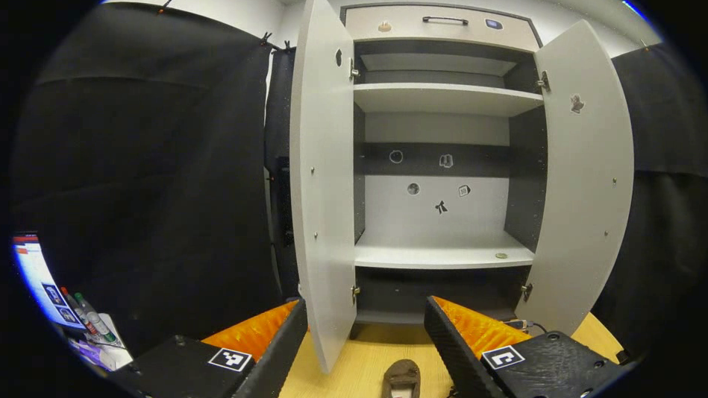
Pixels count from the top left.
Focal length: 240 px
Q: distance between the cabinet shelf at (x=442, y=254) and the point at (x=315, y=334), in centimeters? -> 38.3 cm.
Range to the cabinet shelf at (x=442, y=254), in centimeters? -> 56.3 cm.
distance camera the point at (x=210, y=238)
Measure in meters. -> 0.844 m.
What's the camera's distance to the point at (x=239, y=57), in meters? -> 0.817 m.
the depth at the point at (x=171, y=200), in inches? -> 26.4 in.
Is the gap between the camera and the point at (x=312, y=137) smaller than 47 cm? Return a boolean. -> True
